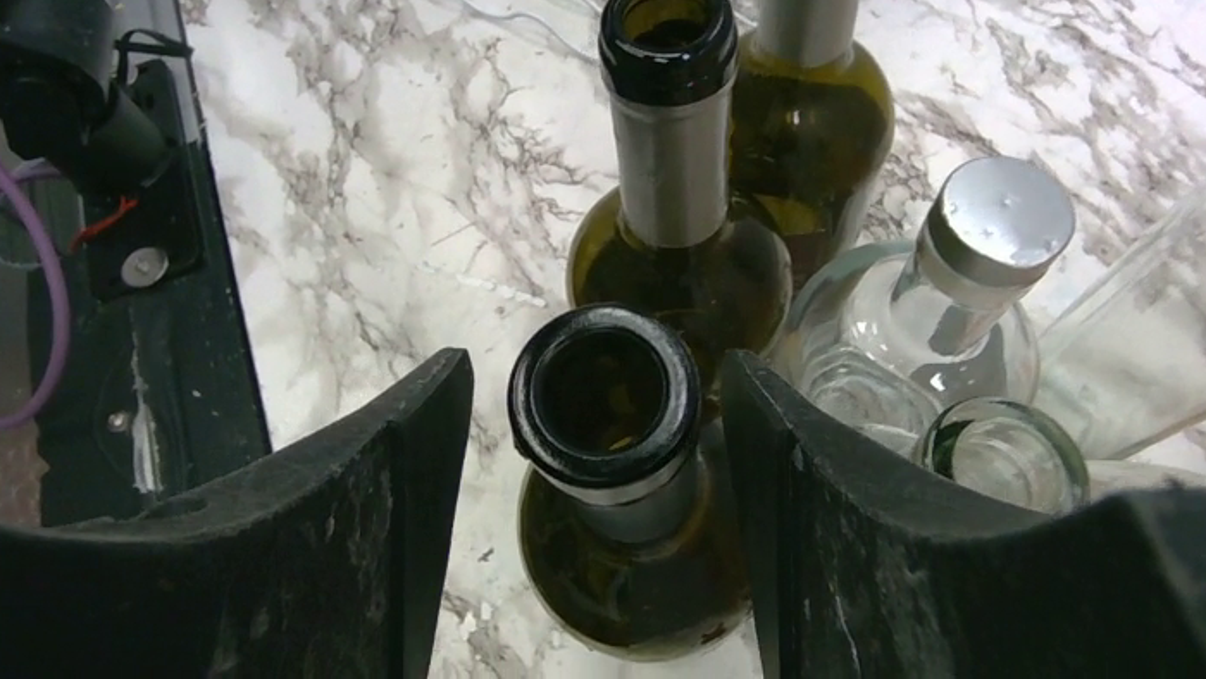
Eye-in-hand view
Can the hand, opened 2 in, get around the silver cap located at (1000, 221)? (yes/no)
Yes.
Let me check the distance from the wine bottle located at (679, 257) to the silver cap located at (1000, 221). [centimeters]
About 8.3 cm.
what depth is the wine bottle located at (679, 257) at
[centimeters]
About 21.1 cm.
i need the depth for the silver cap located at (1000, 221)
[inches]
About 7.3 in.
